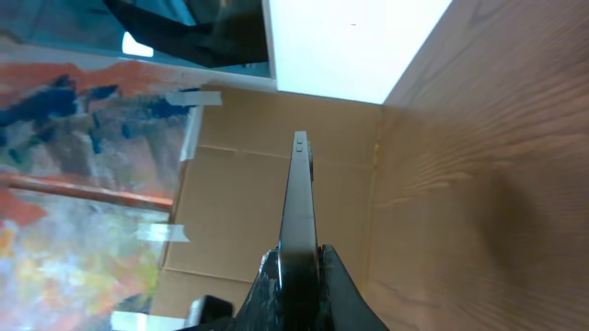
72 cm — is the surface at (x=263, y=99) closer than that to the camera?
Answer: Nope
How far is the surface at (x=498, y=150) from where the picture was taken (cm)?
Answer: 34.0
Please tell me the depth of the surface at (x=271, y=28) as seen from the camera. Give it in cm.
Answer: 71.2
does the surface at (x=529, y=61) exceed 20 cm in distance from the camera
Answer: Yep
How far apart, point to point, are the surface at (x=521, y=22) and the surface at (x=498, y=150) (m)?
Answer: 0.148
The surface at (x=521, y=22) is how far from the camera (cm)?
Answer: 33.6
